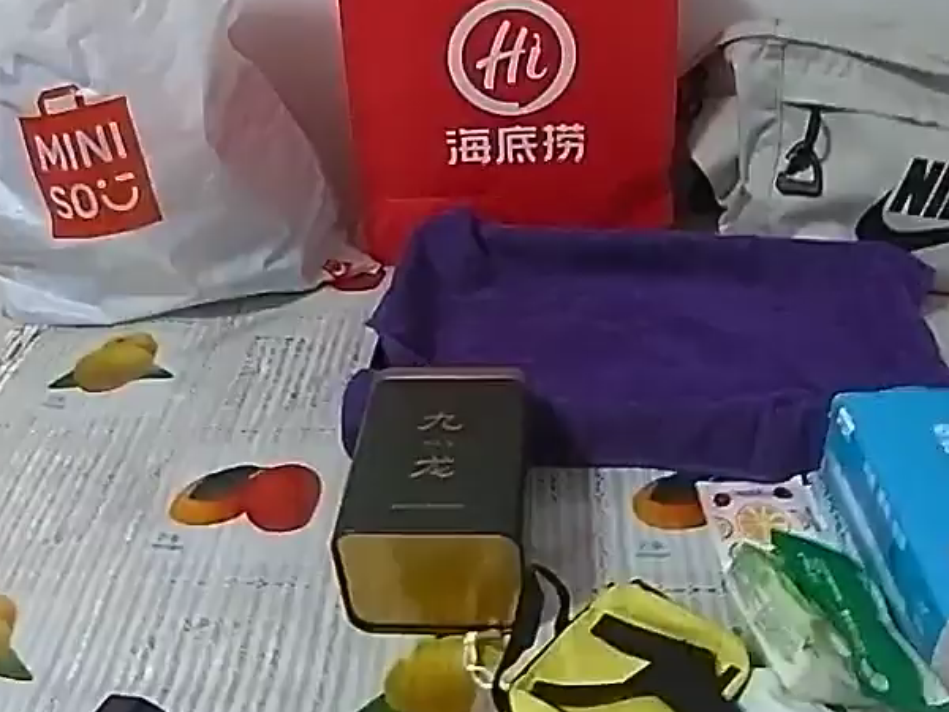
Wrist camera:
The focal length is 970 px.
Query: A vertical line starts at the photo's centre and slides sideways. To cross the Miniso bag at 117,89 before reaching a side edge, which way should it slide, left or right?
Result: left
Query: If the Miniso bag at 117,89 were pushed to the left in the image, would it end up nearer the photo's centre?
Result: no
Query: A puck slides from the green wipes pack horizontally toward the right border of the image. Will it go over the image's central vertical line?
Result: no
